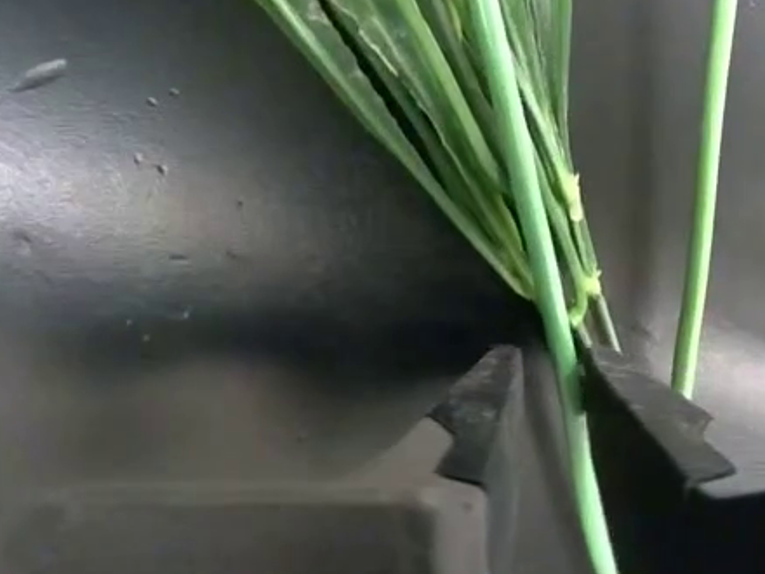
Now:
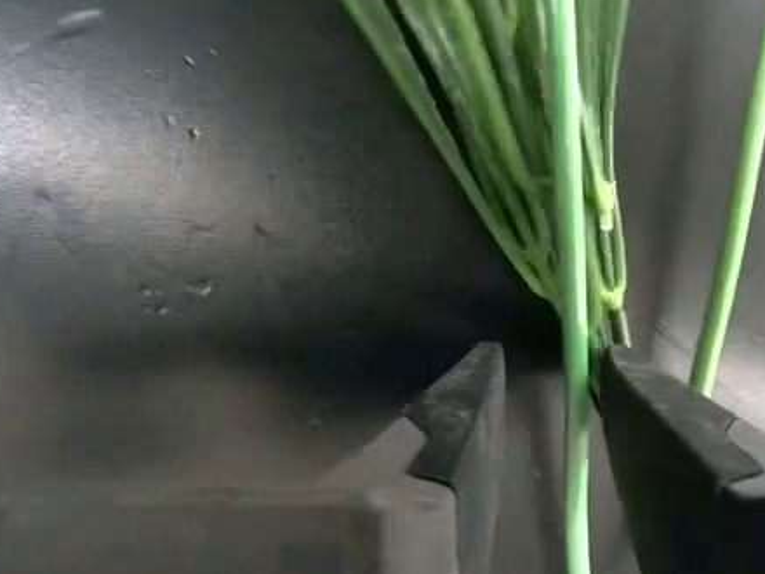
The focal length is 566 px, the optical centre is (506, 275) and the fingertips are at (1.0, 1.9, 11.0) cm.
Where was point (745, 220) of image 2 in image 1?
[709, 220]
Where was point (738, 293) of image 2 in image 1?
[709, 288]
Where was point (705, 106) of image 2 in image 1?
[658, 110]
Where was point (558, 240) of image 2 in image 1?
[521, 244]
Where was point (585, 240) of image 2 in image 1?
[550, 241]
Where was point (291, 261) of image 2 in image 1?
[265, 282]
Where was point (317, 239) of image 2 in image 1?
[288, 260]
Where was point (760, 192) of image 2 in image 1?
[721, 189]
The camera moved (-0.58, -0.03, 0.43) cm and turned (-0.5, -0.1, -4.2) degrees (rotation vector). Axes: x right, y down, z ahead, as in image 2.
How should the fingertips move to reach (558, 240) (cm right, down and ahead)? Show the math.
Same point in image 1: (521, 244)
Lens distortion: small
Without the rotation = (521, 244) rotated by (0.5, 0.1, 4.2) degrees = (524, 240)
Parallax in x = 524 - 558 = -34 px
Pixels from centre = 524 - 506 = 18 px
Depth = (focal length · move right - pixels from centre · move ahead) / parallax = (566 · (-0.58) - 18 · 0.43) / (-34) = (-328.28 - 7.74) / (-34) = -336.02 / (-34) = 9.9 cm
Right of the camera = (x - centre x) · depth / focal length = (558 - 506) · 9.9 / 566 = 0.9 cm
Down from the camera = (y - centre y) · depth / focal length = (240 - 275) · 9.9 / 566 = -0.6 cm
Offset = (right, down, depth) - fingertips = (0.9, -0.6, 9.9) - (1.0, 1.9, 11.0) = (-0.1, -2.5, -1.1) cm
Between the fingers? no
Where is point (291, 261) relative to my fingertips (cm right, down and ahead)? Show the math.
Same point in image 1: (265, 282)
Lens distortion: small
Without the rotation = (265, 282) rotated by (0.5, 0.1, 4.2) degrees = (266, 259)
Parallax in x = 266 - 291 = -25 px
Pixels from centre = 266 - 506 = -240 px
Depth = (focal length · move right - pixels from centre · move ahead) / parallax = (566 · (-0.58) - (-240) · 0.43) / (-25) = (-328.28 - (-103.2)) / (-25) = -225.08 / (-25) = 9.0 cm
Right of the camera = (x - centre x) · depth / focal length = (291 - 506) · 9.0 / 566 = -3.4 cm
Down from the camera = (y - centre y) · depth / focal length = (261 - 275) · 9.0 / 566 = -0.2 cm
Offset = (right, down, depth) - fingertips = (-3.4, -0.2, 9.0) - (1.0, 1.9, 11.0) = (-4.4, -2.1, -2.0) cm
Between the fingers? no
